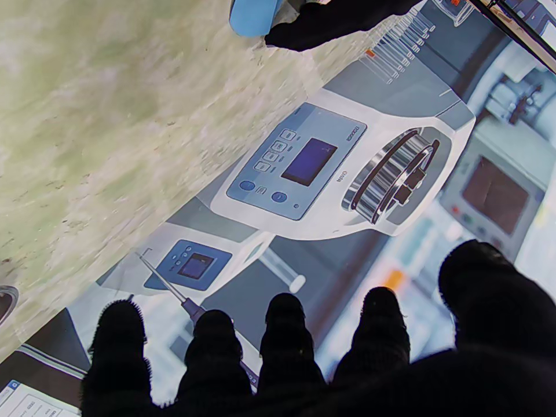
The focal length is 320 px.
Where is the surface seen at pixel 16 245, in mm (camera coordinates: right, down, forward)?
(-202, 28, 243)

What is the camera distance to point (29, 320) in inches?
15.26

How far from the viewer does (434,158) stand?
2.604 ft

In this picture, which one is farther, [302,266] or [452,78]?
[452,78]

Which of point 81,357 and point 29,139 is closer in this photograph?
point 29,139

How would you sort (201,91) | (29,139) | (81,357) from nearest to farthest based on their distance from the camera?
(29,139)
(201,91)
(81,357)

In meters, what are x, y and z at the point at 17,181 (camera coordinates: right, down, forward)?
(-0.160, -0.016, 0.193)

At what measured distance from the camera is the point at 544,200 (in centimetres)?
83.8

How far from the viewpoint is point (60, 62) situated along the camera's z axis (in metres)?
0.15

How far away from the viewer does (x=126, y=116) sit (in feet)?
0.76

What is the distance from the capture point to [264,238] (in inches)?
24.56

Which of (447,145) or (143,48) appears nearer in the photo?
(143,48)

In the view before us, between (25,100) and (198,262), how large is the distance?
455 mm

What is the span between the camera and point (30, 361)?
1.613ft

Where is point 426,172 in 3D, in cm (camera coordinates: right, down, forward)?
(36.4, -8.7, 77.0)

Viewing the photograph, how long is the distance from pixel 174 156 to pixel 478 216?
2.393ft

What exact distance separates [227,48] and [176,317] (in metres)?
0.45

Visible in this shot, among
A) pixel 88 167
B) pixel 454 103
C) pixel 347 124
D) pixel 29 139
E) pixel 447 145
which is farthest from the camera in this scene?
pixel 454 103

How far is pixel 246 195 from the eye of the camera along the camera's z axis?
25.46 inches

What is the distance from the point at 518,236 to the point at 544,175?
0.25 metres

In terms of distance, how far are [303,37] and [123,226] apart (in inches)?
12.00

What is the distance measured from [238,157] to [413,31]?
2.449 feet

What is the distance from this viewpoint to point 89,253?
38.1 centimetres
